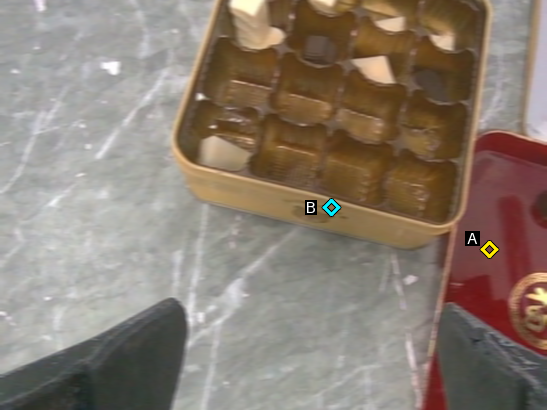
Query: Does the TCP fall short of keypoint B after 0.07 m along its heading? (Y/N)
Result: Y.
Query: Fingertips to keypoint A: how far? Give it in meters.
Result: 0.251 m.
